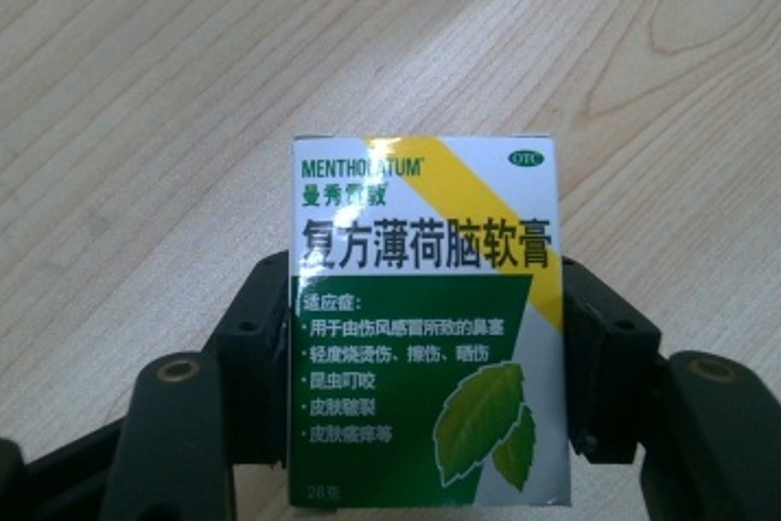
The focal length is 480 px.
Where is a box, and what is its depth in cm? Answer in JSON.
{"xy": [429, 401], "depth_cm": 7.7}
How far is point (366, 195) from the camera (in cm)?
8.0
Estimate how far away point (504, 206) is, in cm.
8.0
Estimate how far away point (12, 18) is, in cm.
13.1
